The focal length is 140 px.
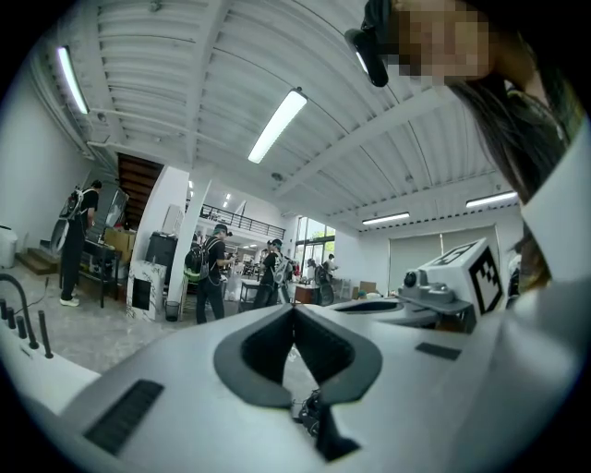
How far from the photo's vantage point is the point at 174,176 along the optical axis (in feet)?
8.400

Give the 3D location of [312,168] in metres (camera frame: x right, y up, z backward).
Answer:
(0.301, 1.082, -2.075)

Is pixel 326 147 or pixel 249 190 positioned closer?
pixel 326 147

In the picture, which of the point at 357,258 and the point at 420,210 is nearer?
the point at 420,210

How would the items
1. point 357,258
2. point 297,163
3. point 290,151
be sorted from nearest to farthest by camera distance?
point 290,151 → point 297,163 → point 357,258

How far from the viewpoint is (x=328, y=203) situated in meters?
3.430

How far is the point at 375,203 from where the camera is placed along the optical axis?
301.1cm

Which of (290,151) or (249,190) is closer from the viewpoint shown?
(290,151)

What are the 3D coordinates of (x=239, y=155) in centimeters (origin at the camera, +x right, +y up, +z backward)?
(-94.5, 141.5, -214.6)

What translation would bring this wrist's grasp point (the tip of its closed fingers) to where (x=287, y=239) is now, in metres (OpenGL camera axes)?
(-0.239, -0.079, -5.184)

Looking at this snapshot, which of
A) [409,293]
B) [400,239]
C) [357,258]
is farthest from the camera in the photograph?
[357,258]

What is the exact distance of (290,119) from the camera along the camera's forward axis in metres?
1.160

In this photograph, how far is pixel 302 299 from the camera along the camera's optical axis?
312.5cm

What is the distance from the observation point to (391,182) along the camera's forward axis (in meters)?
2.196

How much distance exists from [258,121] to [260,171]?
43.35 inches

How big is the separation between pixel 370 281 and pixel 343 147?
4.288 meters

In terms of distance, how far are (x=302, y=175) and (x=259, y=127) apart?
1032mm

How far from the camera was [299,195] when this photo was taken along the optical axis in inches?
127.45

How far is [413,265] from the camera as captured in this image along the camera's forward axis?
11.358ft

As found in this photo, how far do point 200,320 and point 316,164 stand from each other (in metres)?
2.860

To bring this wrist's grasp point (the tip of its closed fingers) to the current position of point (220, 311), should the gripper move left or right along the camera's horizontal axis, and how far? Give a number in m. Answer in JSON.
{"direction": "left", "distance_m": 0.996}

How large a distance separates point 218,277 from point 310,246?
3815 mm

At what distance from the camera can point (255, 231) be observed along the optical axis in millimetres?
4808

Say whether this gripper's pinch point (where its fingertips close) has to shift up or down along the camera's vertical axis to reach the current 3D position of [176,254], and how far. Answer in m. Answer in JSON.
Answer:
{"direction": "down", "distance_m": 0.254}

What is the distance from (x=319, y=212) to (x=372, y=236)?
2.229 m

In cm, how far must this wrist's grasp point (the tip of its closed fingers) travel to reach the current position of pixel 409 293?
12.4

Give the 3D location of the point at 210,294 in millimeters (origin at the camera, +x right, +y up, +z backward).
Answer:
(-1094, -761, -1585)
